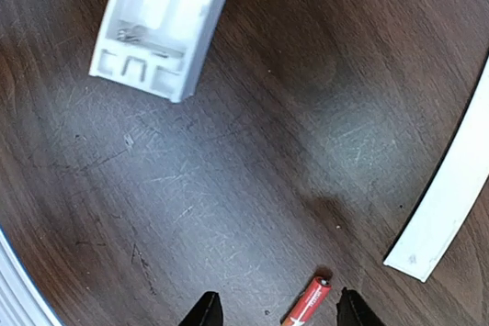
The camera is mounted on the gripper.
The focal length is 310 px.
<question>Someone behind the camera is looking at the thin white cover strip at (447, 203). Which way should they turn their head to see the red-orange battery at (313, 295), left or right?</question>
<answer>left</answer>
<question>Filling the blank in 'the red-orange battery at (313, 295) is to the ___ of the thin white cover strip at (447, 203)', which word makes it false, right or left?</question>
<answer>right</answer>
